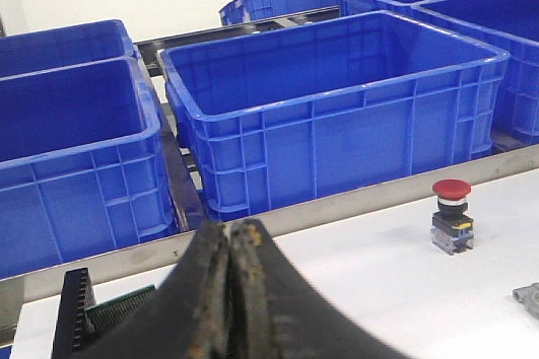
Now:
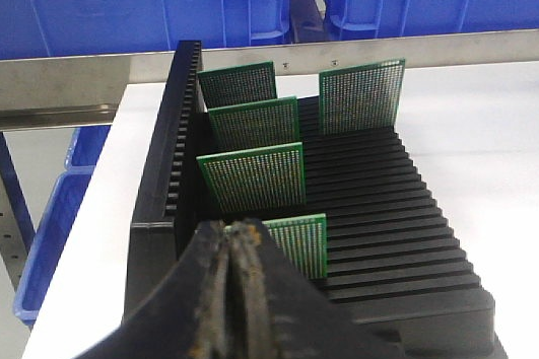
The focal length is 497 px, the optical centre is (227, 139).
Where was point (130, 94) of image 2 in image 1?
[27, 312]
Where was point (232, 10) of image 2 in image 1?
[117, 215]
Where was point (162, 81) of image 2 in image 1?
[57, 293]
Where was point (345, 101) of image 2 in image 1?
hidden
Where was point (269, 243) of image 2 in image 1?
on the gripper
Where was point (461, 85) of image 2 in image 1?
[327, 246]
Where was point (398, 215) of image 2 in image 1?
out of view
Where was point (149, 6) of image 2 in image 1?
[37, 228]
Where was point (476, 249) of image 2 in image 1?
out of view
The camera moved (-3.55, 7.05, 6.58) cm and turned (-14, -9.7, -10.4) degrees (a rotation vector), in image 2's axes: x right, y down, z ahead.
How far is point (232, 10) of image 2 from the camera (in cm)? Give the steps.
Same point in image 1: (117, 215)
Lens distortion: small
Without the rotation = (117, 215) rotated by (14, 9.7, 10.4) degrees = (202, 80)
Disparity in y = 80 - 10 = 70 px
Pixels from centre = 80 - 139 = -59 px
Depth = (focal length · move down - pixels from centre · move ahead) / disparity = (497 · 7.05 - (-59) · 6.58) / 70 = (3503.85 - (-388.22)) / 70 = 3892.07 / 70 = 55.6 cm
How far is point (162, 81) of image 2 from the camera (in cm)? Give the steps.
Same point in image 1: (57, 293)
Lens distortion: small
Without the rotation = (57, 293) rotated by (14, 9.7, 10.4) degrees = (139, 141)
Disparity in y = 141 - 81 = 60 px
Pixels from centre = 141 - 139 = 2 px
Depth = (focal length · move down - pixels from centre · move ahead) / disparity = (497 · 7.05 - 2 · 6.58) / 60 = (3503.85 - 13.16) / 60 = 3490.69 / 60 = 58.2 cm
